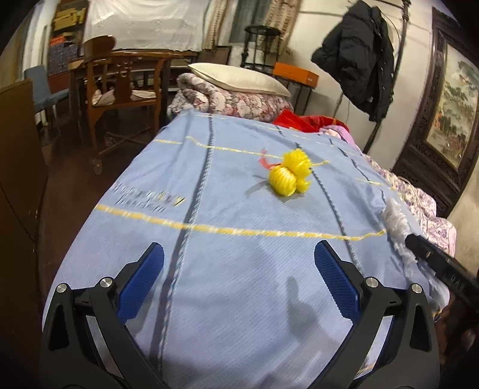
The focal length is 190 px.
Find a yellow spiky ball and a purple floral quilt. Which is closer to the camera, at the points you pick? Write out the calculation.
Yellow spiky ball: at (288, 176), depth ≈ 20.4 cm
Purple floral quilt: at (197, 93), depth ≈ 89.7 cm
Depths: 20.4 < 89.7
Closer: yellow spiky ball
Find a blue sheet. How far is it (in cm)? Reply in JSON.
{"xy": [240, 308], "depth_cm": 10.6}
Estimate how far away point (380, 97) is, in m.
0.720
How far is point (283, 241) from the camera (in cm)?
16.0
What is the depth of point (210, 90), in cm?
86.1
